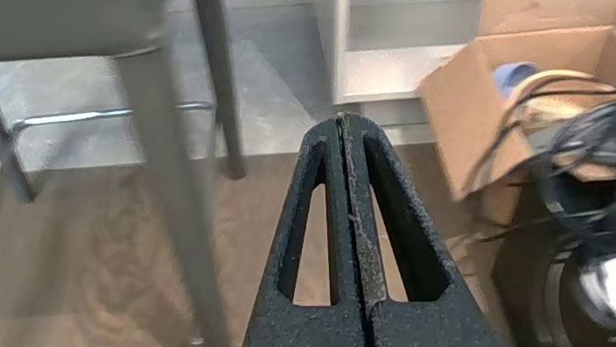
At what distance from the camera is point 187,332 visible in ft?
2.67

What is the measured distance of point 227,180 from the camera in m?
1.03

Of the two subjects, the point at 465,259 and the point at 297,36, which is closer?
the point at 465,259

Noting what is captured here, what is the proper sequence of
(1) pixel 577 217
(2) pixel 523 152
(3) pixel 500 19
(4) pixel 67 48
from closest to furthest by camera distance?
(4) pixel 67 48 → (1) pixel 577 217 → (2) pixel 523 152 → (3) pixel 500 19

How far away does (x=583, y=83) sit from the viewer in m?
0.93

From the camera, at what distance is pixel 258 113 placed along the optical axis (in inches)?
45.88

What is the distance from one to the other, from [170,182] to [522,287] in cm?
50.6

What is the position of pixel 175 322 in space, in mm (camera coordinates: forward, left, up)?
(825, 195, -218)

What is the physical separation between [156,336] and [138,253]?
0.16m

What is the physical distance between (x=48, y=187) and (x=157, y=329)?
38.7 centimetres

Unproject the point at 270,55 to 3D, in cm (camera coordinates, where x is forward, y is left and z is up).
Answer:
(132.1, 8.9, 27.8)

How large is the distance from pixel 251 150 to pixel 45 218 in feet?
1.27

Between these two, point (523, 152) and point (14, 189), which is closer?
point (523, 152)

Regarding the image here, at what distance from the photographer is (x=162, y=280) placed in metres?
0.88

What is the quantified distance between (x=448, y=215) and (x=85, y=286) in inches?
23.61

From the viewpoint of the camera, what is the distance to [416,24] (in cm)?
119.1

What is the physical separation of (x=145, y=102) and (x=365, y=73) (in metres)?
0.68

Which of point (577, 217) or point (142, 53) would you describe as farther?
point (577, 217)

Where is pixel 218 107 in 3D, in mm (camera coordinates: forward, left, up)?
(915, 147, 108)

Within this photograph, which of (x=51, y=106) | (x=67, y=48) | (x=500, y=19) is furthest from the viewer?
(x=51, y=106)

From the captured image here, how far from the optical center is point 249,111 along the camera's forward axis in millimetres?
1172

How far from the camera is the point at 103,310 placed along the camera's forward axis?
841 mm

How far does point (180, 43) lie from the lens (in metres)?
1.36
